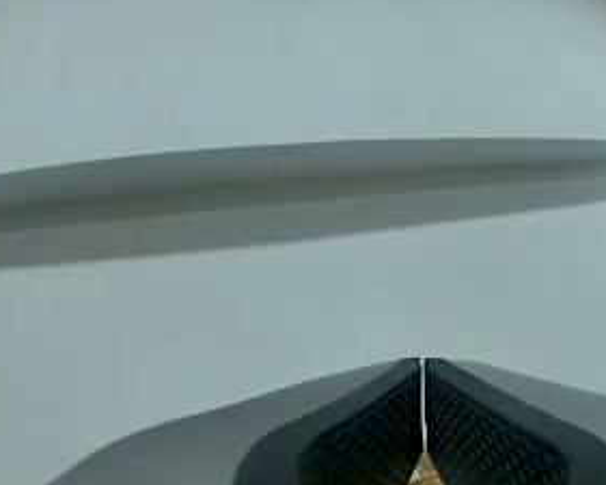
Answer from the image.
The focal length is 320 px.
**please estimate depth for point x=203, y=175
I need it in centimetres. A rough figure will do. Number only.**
74

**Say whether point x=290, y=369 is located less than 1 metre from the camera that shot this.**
Yes

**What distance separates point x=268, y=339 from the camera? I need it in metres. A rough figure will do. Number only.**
0.71

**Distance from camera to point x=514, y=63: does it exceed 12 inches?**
Yes

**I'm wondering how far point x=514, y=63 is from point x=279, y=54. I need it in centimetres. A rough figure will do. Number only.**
68

